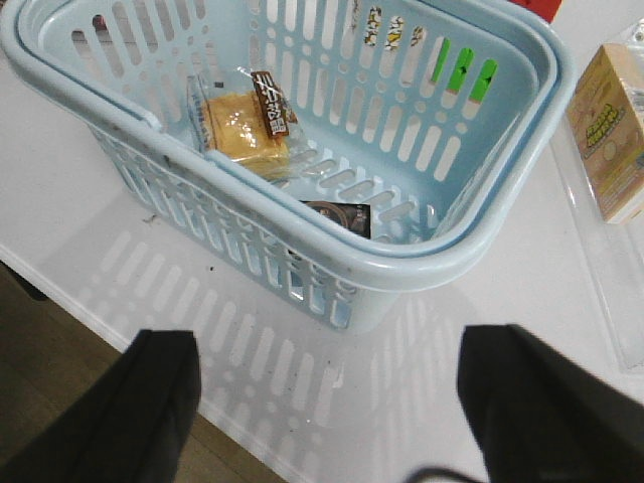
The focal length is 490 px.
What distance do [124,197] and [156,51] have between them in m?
0.131

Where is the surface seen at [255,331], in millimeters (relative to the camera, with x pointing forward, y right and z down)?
(394, -51, 81)

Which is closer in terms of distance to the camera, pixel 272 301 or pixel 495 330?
pixel 495 330

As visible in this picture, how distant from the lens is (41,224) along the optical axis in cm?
43.0

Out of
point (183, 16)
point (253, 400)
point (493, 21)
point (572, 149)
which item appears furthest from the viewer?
point (572, 149)

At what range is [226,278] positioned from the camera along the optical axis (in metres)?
0.416

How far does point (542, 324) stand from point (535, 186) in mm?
146

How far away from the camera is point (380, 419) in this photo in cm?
36.8

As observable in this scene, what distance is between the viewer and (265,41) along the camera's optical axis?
0.454m

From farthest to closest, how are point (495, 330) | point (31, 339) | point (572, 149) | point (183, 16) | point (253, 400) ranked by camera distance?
point (31, 339) > point (572, 149) > point (183, 16) > point (253, 400) > point (495, 330)

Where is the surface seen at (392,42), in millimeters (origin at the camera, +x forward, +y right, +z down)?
(383, 57, -144)

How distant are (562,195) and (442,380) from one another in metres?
0.232

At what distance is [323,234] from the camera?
0.747ft

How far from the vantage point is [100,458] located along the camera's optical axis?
0.072 metres

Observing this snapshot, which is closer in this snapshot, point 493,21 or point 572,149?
point 493,21

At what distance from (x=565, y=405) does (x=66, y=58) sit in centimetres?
34.1

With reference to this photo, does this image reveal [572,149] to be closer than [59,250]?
No

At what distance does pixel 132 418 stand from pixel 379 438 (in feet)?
1.030

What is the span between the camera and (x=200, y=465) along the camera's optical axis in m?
1.058

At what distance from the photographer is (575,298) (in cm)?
43.1

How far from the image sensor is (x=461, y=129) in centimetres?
39.9

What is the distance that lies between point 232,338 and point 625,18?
0.641 m

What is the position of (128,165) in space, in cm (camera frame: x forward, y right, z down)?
(36.4, -13.9, -4.7)
